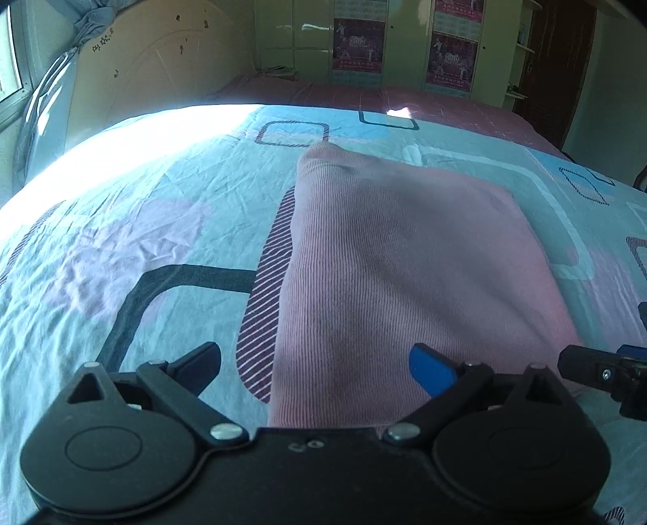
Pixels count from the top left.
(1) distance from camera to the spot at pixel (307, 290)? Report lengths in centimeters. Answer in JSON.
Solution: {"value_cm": 17.8}
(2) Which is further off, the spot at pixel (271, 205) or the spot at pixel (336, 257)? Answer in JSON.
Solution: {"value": "spot at pixel (271, 205)"}
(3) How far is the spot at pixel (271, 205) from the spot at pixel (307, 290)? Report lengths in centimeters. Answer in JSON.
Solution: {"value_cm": 16.6}
